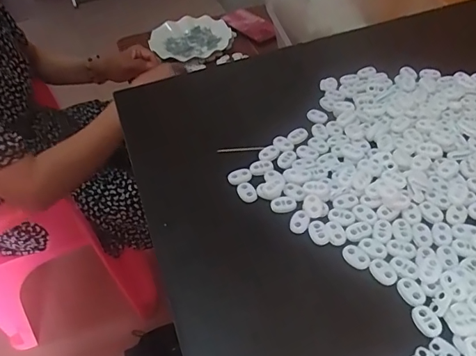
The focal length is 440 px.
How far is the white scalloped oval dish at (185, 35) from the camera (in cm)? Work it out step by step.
Opposite edges: (148, 45), (232, 32)
True size: about 20.2 cm
Size in pixels = sqrt((232 - 148)^2 + (45 - 32)^2) = 85 px
Depth = focal length * true size / size in pixels = 440 * 20.2 / 85 = 104.6 cm
